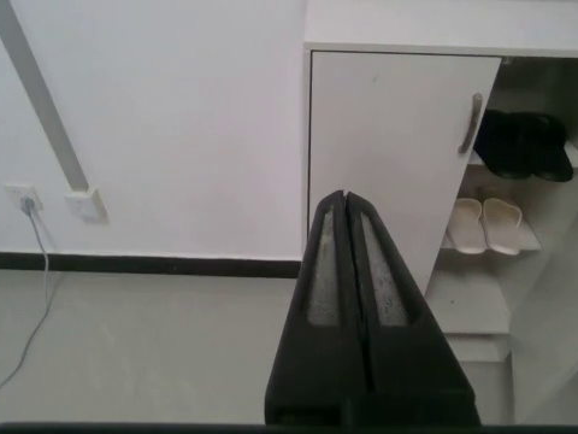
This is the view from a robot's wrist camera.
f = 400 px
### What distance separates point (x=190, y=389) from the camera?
94.5 centimetres from the camera.

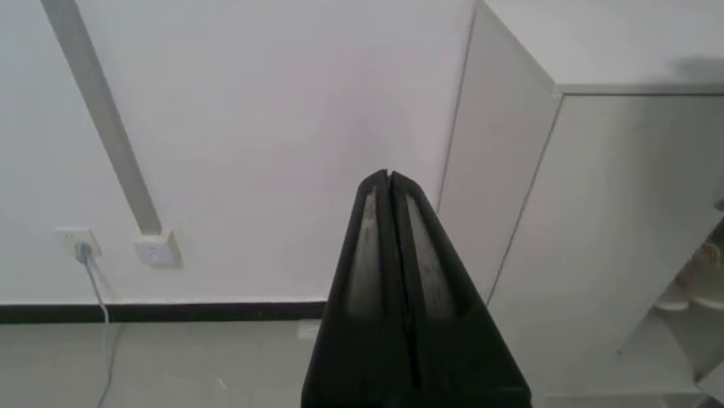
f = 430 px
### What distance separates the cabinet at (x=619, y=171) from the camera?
42.8 centimetres from the camera.

